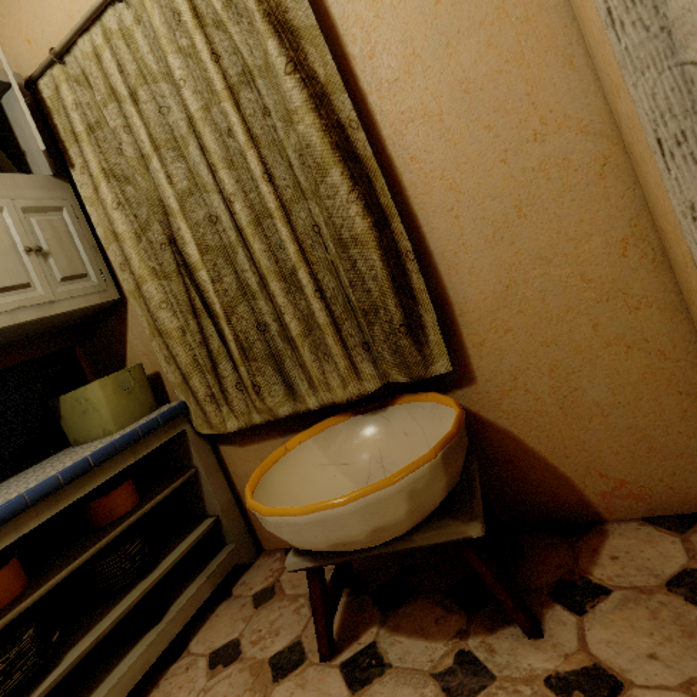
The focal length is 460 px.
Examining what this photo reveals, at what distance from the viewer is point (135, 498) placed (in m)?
1.83

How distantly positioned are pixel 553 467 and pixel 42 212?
220 cm

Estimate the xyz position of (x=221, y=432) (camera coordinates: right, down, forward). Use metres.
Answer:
(-0.56, 0.36, 1.97)

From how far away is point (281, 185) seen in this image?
153 centimetres

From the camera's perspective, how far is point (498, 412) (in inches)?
63.1

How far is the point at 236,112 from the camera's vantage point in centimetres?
149

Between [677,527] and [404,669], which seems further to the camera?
[677,527]

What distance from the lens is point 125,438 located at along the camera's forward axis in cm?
169

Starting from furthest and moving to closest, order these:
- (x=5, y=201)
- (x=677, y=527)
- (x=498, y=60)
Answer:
(x=5, y=201), (x=677, y=527), (x=498, y=60)

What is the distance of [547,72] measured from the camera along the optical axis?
1259mm

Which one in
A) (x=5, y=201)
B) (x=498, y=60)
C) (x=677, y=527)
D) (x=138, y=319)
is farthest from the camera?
(x=138, y=319)

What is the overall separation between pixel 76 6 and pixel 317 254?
4.95ft

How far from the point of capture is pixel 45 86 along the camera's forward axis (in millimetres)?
1759

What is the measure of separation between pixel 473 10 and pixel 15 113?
6.50 feet

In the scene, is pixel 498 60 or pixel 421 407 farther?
pixel 421 407

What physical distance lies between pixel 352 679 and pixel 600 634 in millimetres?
651

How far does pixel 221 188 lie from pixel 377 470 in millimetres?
1147

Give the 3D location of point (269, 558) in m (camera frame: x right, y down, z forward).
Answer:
(-0.37, 0.94, 2.12)

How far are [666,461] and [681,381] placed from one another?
25cm

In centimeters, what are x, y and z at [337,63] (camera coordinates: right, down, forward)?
(-4, -94, 144)

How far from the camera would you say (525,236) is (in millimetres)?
1406

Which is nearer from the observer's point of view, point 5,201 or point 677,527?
point 677,527

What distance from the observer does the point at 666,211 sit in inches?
43.6
